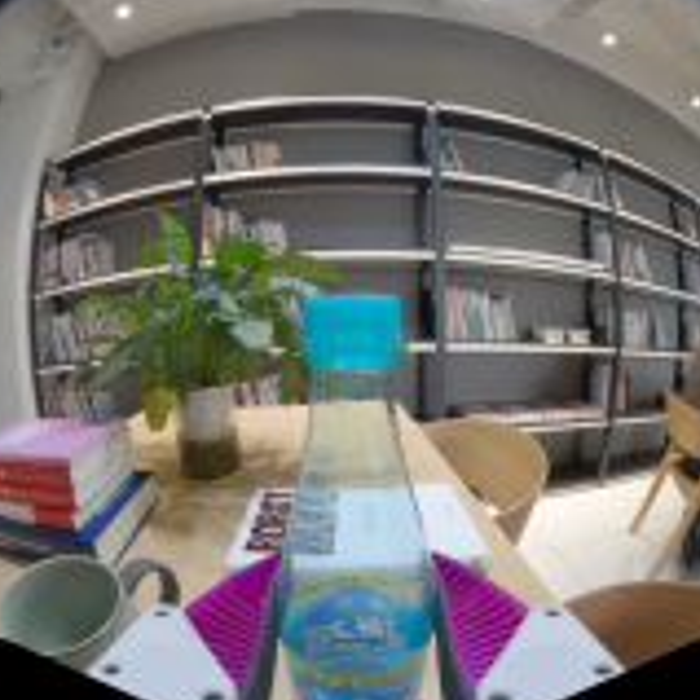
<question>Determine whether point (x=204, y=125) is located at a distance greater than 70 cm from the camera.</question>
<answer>Yep</answer>
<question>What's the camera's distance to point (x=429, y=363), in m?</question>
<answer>Around 1.94 m.</answer>
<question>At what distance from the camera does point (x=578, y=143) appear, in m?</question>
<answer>About 1.67 m from the camera.</answer>
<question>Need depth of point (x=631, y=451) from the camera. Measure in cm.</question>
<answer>Depth: 214 cm.</answer>
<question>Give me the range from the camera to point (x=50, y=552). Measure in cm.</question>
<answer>Around 25 cm.</answer>
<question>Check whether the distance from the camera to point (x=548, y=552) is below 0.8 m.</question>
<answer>Nope</answer>
